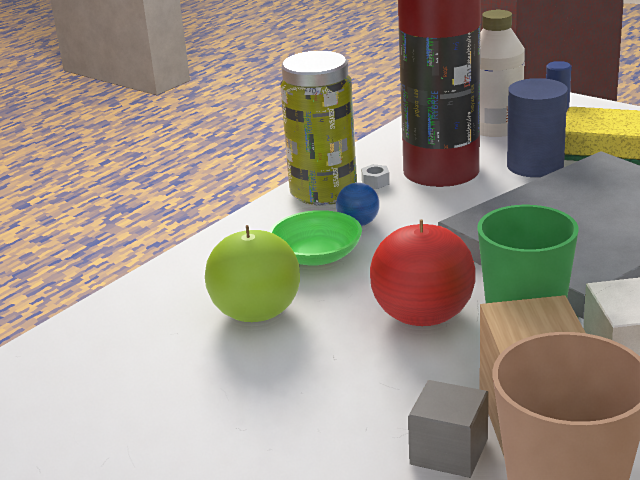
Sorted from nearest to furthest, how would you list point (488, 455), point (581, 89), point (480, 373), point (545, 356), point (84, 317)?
point (545, 356)
point (488, 455)
point (480, 373)
point (84, 317)
point (581, 89)

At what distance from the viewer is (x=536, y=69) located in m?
2.470

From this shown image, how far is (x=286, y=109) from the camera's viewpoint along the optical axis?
1.007 metres

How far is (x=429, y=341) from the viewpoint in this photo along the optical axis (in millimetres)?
832

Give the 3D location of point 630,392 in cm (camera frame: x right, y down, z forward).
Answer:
(17.9, 8.8, 63.0)

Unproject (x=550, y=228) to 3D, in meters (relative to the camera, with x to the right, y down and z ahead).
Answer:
(0.165, -0.008, 0.784)

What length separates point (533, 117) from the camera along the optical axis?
103.7 centimetres

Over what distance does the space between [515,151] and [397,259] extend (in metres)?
0.301

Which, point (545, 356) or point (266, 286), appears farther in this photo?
point (266, 286)

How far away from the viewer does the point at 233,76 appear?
3.799 metres

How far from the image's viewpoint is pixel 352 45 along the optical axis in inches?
157.71

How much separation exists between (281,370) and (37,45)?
3.703m

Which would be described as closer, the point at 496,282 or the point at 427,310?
the point at 496,282

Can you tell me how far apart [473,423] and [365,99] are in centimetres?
290.6

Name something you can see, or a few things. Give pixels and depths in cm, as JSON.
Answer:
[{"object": "ball", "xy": [358, 202], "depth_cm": 97.7}, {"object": "nut", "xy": [375, 176], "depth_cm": 106.1}]

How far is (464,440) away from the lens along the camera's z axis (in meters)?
0.681

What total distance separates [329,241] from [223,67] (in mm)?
3000

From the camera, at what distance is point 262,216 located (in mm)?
1032
